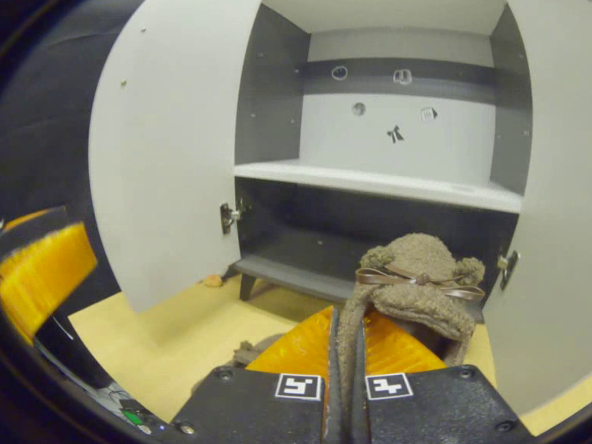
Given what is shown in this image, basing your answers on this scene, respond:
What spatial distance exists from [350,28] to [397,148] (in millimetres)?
414

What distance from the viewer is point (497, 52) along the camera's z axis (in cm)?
25.8

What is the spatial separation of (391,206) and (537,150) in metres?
0.41

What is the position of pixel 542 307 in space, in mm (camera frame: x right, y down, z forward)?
(211, 94, 121)

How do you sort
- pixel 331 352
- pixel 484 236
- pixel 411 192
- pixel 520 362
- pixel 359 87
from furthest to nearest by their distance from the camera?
pixel 359 87 → pixel 484 236 → pixel 411 192 → pixel 520 362 → pixel 331 352

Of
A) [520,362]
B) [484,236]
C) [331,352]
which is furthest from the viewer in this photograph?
[484,236]

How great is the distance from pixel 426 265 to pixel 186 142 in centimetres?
35.6

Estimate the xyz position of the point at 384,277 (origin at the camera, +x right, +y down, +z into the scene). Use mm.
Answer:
(48, 36, 127)

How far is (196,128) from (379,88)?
1.403ft

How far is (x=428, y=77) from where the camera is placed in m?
0.41

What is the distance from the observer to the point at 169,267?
0.34 m

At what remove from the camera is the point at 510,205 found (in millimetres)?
214

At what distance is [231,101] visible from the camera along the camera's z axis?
380mm

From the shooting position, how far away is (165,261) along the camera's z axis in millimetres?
337

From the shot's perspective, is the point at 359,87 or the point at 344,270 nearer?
the point at 344,270

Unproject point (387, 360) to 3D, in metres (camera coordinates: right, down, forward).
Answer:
(0.034, 0.065, 0.081)

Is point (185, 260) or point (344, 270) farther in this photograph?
point (344, 270)

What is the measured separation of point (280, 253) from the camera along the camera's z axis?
0.51 metres

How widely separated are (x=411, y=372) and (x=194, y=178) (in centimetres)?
38.2

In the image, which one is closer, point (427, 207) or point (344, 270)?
point (344, 270)

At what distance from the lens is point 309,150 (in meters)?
0.63

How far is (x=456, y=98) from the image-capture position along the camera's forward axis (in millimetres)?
398
